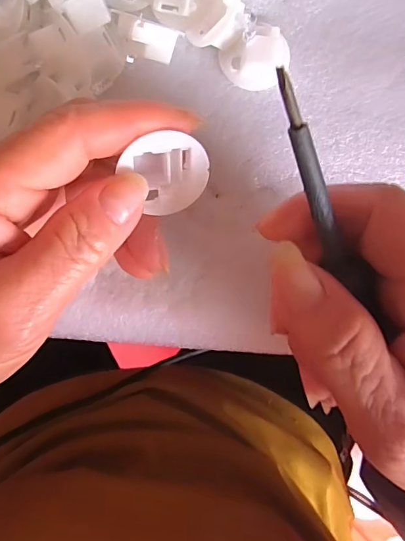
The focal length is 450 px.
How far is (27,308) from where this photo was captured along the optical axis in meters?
0.132

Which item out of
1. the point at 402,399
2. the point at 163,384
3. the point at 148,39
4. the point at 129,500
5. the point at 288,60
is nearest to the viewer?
the point at 402,399

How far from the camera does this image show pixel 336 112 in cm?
21.3

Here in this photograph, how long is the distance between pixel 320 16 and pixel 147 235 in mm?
137

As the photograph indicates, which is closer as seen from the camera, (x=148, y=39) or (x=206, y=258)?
(x=148, y=39)

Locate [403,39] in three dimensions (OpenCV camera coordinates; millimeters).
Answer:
(97, -112, 213)

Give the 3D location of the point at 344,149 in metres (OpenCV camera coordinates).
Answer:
(0.067, -0.058, 0.214)

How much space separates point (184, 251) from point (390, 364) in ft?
0.348

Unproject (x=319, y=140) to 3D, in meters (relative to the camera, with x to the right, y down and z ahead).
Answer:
(0.055, -0.062, 0.213)

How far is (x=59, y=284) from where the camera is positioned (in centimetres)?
13.7

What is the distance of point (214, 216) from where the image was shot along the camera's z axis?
0.705 ft

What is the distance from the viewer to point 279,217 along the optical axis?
0.513 ft

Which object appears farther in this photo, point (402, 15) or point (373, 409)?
point (402, 15)

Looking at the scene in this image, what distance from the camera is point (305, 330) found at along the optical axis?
0.459 ft

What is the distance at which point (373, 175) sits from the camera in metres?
0.218

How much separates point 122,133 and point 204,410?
0.236 m

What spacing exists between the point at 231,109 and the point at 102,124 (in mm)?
90

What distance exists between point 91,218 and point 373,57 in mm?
163

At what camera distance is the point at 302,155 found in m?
0.128

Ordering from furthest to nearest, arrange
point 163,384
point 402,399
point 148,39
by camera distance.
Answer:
1. point 163,384
2. point 148,39
3. point 402,399

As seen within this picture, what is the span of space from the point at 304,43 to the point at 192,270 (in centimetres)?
12.0

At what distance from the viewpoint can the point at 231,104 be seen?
0.207 m

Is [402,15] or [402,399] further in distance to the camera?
[402,15]
